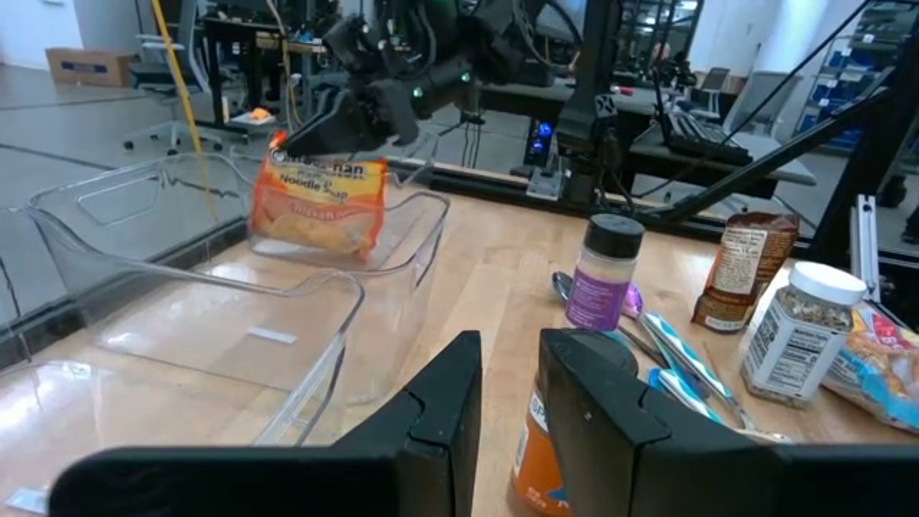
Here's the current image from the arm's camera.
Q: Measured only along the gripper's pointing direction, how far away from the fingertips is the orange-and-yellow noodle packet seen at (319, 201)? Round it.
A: That'd be 13 in.
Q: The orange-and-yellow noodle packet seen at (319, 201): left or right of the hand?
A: That's left.
